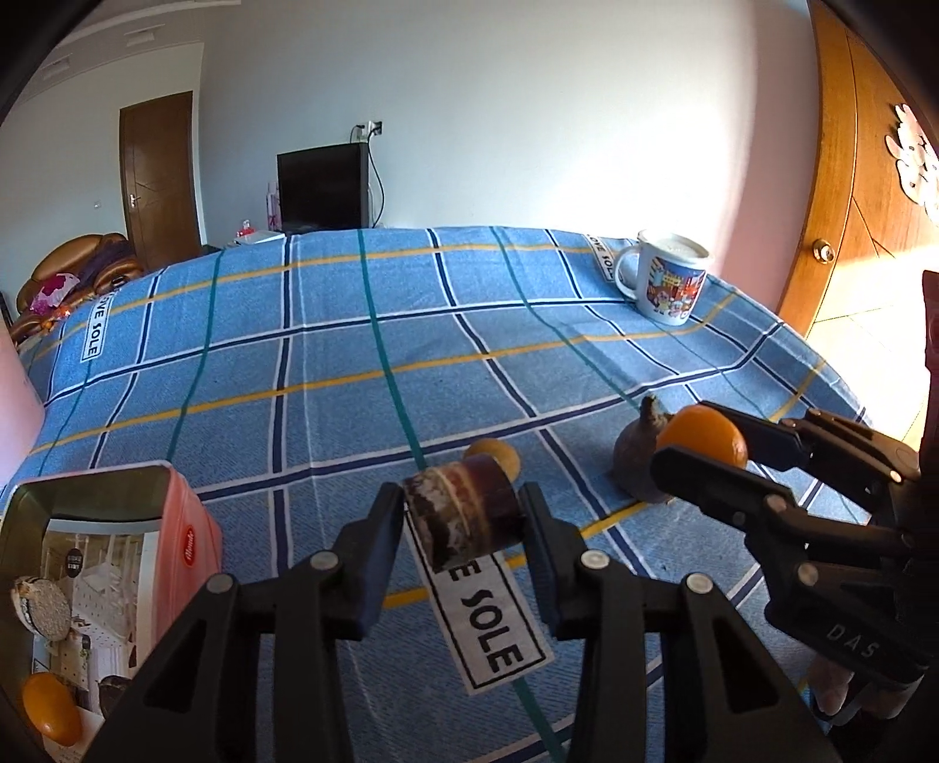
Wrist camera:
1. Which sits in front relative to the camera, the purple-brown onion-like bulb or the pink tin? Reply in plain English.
Out of the purple-brown onion-like bulb and the pink tin, closest to the camera is the pink tin.
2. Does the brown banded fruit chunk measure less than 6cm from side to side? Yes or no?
yes
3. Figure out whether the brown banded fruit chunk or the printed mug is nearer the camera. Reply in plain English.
Of the brown banded fruit chunk and the printed mug, the one nearer the lens is the brown banded fruit chunk.
